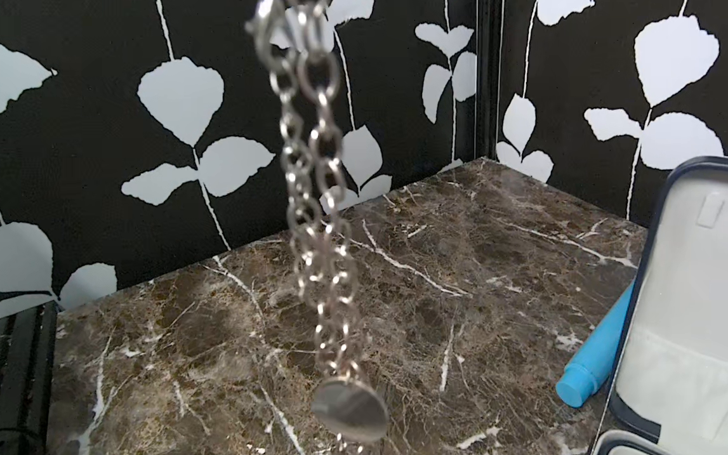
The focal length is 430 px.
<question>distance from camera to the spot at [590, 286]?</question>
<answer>The camera is 46.8 cm from the spot at [590, 286].</answer>
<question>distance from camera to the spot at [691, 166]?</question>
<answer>The camera is 20.0 cm from the spot at [691, 166].</answer>
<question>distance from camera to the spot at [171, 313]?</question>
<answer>The camera is 53.2 cm from the spot at [171, 313].</answer>
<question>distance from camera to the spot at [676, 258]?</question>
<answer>The camera is 21.3 cm from the spot at [676, 258].</answer>
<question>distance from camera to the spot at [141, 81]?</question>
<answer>The camera is 54.5 cm from the spot at [141, 81].</answer>
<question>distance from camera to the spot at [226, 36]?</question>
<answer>The camera is 57.0 cm from the spot at [226, 36].</answer>
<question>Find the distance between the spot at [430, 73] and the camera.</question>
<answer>About 72.4 cm.</answer>
